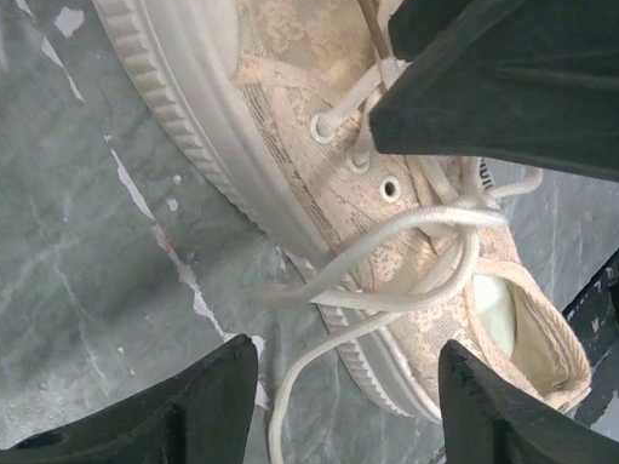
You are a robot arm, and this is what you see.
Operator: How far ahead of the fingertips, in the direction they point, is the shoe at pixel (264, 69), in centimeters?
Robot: about 5.3 centimeters
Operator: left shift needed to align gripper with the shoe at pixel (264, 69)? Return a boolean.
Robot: true
